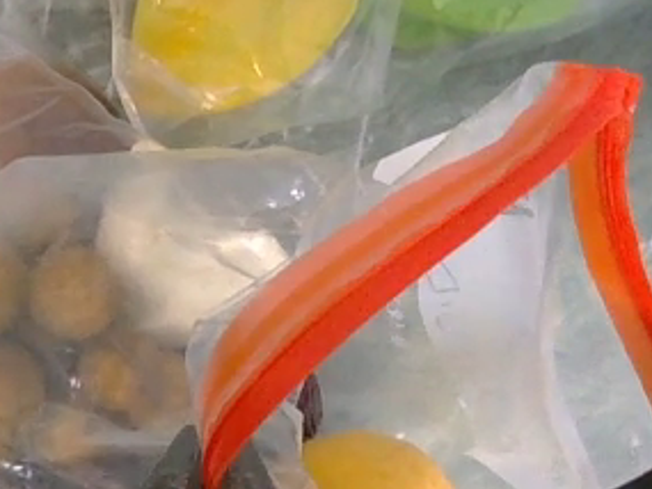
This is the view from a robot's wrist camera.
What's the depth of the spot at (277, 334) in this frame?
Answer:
12.6 centimeters.
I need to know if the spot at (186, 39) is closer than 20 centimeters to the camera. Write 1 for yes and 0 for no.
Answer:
0
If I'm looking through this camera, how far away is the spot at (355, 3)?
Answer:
29.3 centimeters.
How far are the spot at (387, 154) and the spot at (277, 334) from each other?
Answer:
23.4 centimeters.
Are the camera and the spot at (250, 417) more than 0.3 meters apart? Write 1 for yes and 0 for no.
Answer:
0
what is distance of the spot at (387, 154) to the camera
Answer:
35.4 centimeters.
